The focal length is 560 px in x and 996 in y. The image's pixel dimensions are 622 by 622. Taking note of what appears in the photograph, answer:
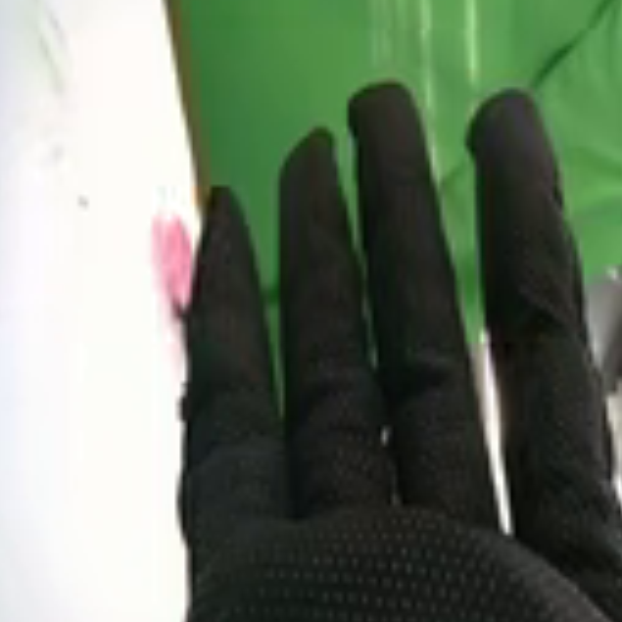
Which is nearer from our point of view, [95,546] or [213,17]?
[95,546]

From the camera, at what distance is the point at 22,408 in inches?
9.25

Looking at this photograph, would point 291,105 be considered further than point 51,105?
Yes

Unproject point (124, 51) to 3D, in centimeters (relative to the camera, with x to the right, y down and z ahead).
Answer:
(-12.2, -9.8, 38.6)

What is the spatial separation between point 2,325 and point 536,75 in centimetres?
166.7

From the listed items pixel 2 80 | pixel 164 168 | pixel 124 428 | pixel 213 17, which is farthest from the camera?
pixel 213 17

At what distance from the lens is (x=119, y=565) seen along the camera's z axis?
29.6cm

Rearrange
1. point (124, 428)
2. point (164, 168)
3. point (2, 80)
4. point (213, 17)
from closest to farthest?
point (2, 80), point (124, 428), point (164, 168), point (213, 17)

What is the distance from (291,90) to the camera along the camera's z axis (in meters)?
1.56

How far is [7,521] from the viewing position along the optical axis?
219 millimetres

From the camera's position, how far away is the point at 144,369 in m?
0.36

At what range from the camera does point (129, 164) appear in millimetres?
371

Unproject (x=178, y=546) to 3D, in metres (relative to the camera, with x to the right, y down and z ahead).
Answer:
(-0.083, 0.084, 0.375)

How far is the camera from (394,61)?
5.155 ft

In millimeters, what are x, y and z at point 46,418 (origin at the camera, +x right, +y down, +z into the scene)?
(-109, 25, 251)

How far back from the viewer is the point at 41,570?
0.771 feet

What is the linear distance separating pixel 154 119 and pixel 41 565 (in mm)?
238

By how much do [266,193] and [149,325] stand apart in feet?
4.16

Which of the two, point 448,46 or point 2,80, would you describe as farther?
point 448,46

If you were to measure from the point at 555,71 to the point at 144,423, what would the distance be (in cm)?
160.9

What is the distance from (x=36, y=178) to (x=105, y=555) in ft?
0.34

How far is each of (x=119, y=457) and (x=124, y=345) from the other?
0.04 meters

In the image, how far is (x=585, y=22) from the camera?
62.66 inches
